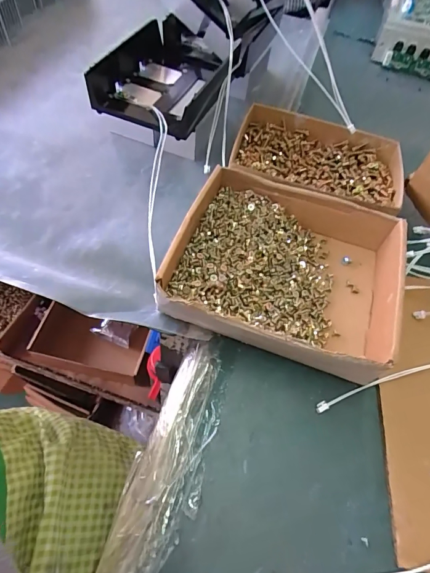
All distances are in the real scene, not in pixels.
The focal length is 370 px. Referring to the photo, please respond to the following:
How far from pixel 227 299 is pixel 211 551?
193 mm

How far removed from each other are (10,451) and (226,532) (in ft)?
0.777

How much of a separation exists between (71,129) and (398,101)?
1.849 feet

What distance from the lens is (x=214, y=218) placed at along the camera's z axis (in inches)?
15.54

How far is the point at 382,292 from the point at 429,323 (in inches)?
2.71

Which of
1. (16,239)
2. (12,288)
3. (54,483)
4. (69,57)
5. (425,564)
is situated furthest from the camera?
(12,288)

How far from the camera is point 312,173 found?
1.578ft

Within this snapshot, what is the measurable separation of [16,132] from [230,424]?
1.643 feet

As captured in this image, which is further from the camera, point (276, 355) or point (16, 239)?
point (16, 239)

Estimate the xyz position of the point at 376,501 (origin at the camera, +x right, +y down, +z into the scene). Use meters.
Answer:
(0.128, 0.171, 0.291)

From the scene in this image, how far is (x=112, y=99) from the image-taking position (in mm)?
493

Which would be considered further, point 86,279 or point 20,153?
point 20,153

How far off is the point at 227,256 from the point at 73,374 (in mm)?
518

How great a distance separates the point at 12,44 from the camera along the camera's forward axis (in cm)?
66.0

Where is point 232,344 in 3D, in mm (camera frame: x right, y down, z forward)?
(17, 55, 351)

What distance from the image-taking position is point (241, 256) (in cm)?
37.1

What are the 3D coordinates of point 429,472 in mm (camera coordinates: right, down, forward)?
(178, 154, 303)

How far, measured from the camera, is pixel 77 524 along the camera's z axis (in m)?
0.369

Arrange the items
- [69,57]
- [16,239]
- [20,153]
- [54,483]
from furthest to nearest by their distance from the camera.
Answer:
[69,57] > [20,153] > [16,239] > [54,483]

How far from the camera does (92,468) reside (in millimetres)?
403

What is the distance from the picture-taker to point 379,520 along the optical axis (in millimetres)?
283

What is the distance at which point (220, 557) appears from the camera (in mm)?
260

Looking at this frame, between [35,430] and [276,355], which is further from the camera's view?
[35,430]
